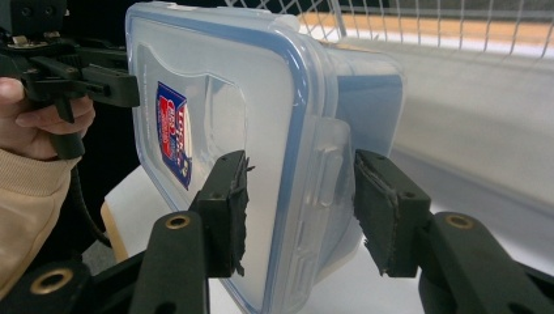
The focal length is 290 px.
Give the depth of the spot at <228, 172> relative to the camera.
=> Roughly 81 millimetres
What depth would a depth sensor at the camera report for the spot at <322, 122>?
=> Roughly 81 millimetres
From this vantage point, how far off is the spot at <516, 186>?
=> Roughly 225 millimetres
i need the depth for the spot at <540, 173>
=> Roughly 224 millimetres
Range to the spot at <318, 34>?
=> Roughly 495 millimetres
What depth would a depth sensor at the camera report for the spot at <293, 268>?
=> Roughly 97 millimetres
